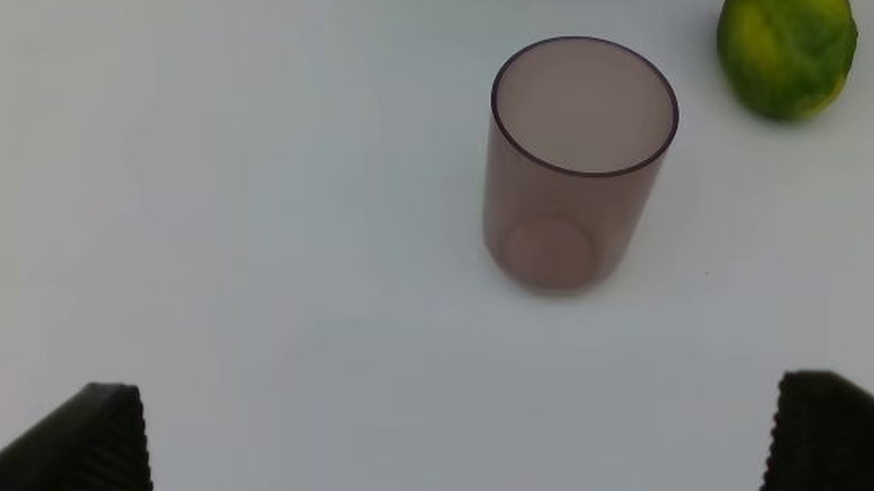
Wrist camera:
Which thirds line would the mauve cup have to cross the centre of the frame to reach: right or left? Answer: left
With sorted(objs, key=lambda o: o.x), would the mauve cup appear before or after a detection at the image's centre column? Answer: after
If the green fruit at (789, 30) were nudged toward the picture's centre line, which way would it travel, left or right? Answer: left
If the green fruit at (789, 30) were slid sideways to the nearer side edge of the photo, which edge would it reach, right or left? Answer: right
